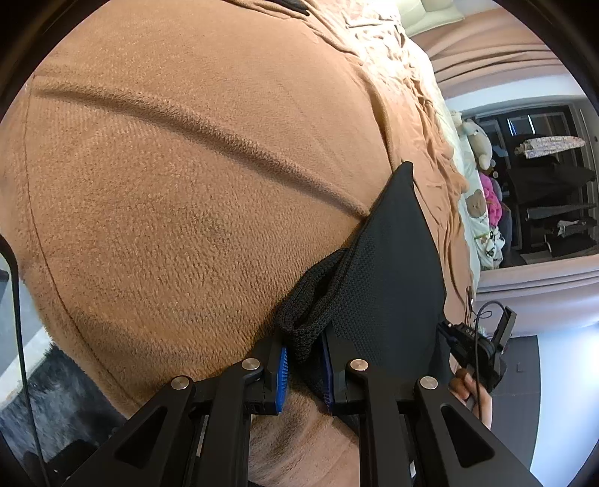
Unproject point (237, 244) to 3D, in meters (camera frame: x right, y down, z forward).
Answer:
(-0.027, -0.006, 0.096)

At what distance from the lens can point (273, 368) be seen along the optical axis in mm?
76

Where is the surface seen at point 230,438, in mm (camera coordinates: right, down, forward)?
(-18, 46, 44)

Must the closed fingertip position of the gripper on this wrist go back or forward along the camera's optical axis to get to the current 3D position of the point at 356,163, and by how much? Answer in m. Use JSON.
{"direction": "forward", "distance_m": 0.066}

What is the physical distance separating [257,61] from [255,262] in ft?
0.477

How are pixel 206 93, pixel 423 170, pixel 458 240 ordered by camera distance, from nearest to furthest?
pixel 206 93
pixel 423 170
pixel 458 240

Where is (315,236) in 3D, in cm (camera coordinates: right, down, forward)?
(0.9, -1.3, 13.5)

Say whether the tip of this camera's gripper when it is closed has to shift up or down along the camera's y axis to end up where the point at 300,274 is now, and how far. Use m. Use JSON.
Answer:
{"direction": "up", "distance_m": 0.026}

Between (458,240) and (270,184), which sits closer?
(270,184)

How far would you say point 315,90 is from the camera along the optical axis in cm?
16.7

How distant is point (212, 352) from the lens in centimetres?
8.2

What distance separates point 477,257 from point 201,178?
1.747 m

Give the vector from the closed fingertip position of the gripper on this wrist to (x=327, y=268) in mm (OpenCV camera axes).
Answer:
(15, -29, 2)

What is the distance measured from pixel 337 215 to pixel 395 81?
0.580m

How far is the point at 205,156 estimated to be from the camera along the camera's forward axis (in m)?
0.086

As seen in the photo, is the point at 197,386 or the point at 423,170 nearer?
the point at 197,386

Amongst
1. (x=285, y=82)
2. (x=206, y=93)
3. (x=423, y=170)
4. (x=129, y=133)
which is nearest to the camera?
(x=129, y=133)

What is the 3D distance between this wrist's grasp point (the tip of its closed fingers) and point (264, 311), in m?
0.033

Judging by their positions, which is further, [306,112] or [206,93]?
[306,112]

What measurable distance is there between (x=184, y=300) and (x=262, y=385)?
0.041 meters

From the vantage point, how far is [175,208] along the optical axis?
76 mm

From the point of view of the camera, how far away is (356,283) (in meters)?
0.143

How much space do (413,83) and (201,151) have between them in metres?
0.938

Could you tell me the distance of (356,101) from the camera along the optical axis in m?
0.234

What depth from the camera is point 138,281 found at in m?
0.064

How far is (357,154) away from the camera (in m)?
0.202

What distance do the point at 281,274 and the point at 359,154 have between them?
15.9 cm
